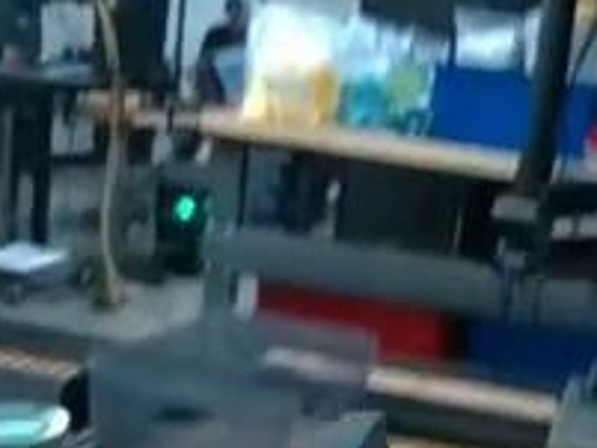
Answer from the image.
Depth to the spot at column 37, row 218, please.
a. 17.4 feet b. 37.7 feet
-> a
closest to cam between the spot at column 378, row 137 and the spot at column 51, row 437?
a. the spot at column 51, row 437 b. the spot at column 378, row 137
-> a
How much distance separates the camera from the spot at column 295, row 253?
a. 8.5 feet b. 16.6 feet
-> a
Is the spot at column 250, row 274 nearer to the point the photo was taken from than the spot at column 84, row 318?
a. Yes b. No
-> a
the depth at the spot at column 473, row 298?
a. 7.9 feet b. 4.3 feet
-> a
